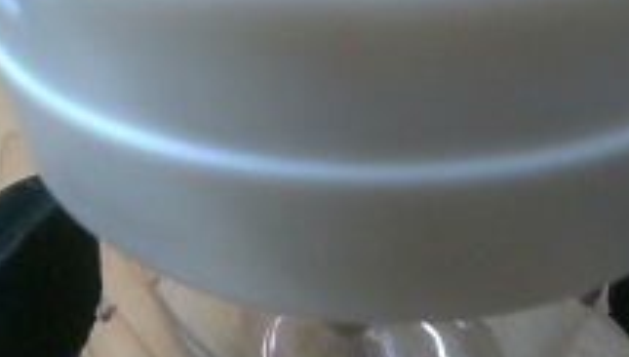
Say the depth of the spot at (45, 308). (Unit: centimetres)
approx. 7.6 centimetres
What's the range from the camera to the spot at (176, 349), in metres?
approx. 0.146 metres
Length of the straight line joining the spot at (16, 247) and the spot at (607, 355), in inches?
approx. 4.9 inches
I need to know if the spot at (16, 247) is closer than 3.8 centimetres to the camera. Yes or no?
no
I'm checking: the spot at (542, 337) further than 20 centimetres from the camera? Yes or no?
no
